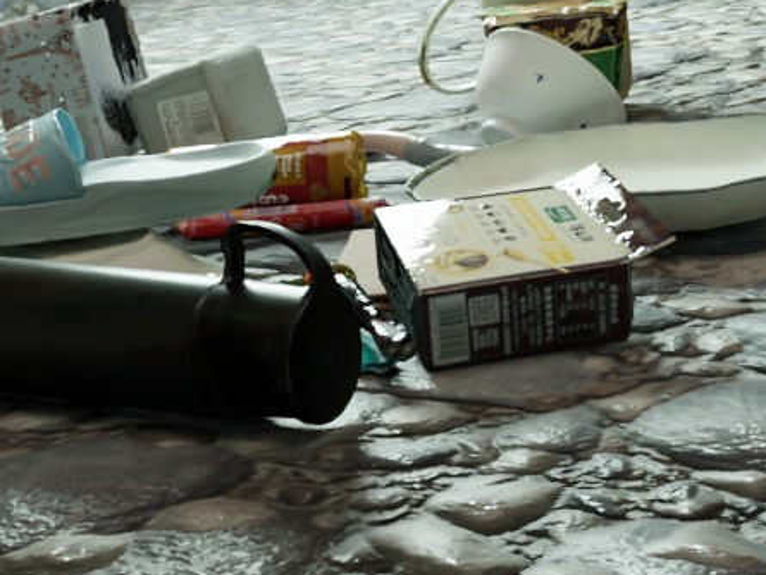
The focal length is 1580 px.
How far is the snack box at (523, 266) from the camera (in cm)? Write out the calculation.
Edges: (390, 298), (672, 237)
Physical size parallel to the image plane ~ 14.5 cm
Apparent size = sqrt((672 - 390)**2 + (298 - 237)**2) = 289 px
Distance from the camera = focal length * physical size / apparent size = 1580 * 14.5 / 289 = 79.3 cm
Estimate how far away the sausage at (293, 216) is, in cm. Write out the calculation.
Edges: (172, 229), (373, 213)
Physical size parallel to the image plane ~ 13.4 cm
Apparent size = sqrt((373 - 172)**2 + (229 - 213)**2) = 202 px
Distance from the camera = focal length * physical size / apparent size = 1580 * 13.4 / 202 = 104.8 cm
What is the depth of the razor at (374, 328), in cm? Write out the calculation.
Edges: (347, 265), (382, 373)
Physical size parallel to the image plane ~ 5.7 cm
Apparent size = sqrt((382 - 347)**2 + (373 - 265)**2) = 114 px
Distance from the camera = focal length * physical size / apparent size = 1580 * 5.7 / 114 = 79.0 cm
